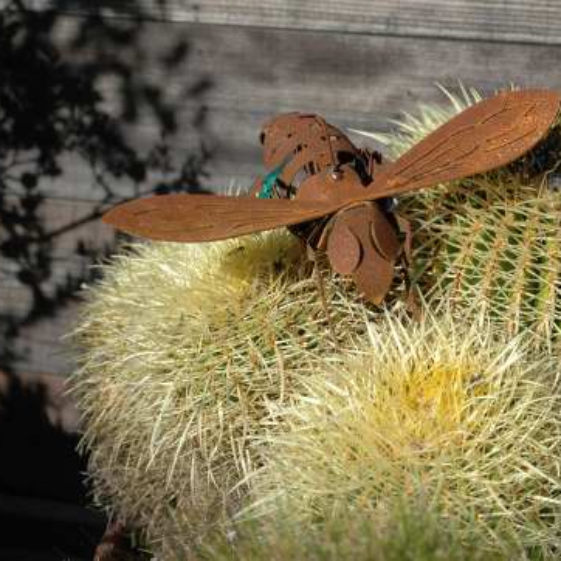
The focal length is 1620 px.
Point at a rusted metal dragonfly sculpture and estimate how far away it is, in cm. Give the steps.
Location: (346, 186)
Opposite edges: (110, 223), (550, 124)
Apparent size = √((550 - 110)² + (223 - 124)²) = 451 px
Actual size ≈ 34.5 cm
Distance from the camera = focal length · actual size / apparent size = 1620 · 34.5 / 451 = 123.9 cm
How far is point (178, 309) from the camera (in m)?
1.267
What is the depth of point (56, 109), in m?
1.700
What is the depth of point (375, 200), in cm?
124.4
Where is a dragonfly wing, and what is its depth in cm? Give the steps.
Location: (208, 216)
Opposite edges: (103, 219), (335, 209)
Apparent size = √((335 - 103)² + (219 - 209)²) = 232 px
Actual size ≈ 17.8 cm
Distance from the camera = focal length · actual size / apparent size = 1620 · 17.8 / 232 = 124.3 cm
